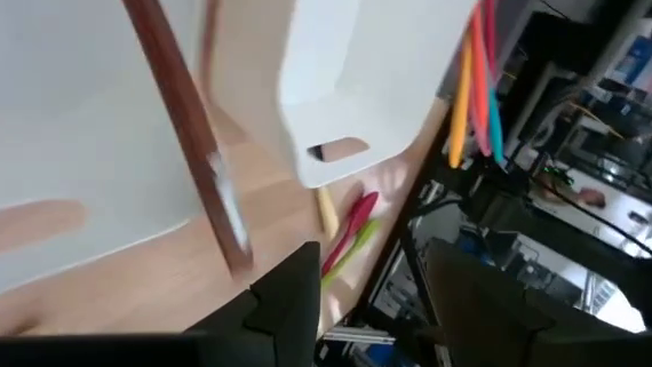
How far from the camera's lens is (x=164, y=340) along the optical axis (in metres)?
0.04

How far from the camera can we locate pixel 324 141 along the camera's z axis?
23.8 centimetres

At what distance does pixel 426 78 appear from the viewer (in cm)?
26.0

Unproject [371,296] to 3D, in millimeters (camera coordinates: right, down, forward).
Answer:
(96, 241, 780)

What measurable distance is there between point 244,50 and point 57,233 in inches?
5.01

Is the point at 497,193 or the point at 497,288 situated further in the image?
the point at 497,193

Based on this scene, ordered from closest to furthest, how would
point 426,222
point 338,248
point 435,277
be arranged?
point 435,277 < point 338,248 < point 426,222

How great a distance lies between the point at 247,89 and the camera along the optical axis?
0.19 meters

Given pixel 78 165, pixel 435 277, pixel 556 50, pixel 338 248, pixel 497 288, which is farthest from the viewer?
pixel 556 50

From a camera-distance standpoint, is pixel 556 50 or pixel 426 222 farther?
pixel 556 50

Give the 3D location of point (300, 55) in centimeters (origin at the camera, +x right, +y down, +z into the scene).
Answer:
(-1.7, -8.6, 25.1)

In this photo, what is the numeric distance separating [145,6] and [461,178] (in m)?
0.58

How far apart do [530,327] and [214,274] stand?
284mm

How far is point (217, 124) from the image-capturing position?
226 mm

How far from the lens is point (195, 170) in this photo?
0.396ft

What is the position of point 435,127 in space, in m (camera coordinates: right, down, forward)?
(0.166, -0.085, 0.557)

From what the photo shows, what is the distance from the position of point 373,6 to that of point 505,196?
0.41 meters

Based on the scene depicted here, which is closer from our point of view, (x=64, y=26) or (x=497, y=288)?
(x=497, y=288)

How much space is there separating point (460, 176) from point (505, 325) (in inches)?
23.02

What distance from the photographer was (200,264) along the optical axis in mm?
286

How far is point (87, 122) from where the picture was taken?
16.5 centimetres

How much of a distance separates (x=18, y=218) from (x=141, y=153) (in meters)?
0.06

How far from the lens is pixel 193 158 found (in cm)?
11.8
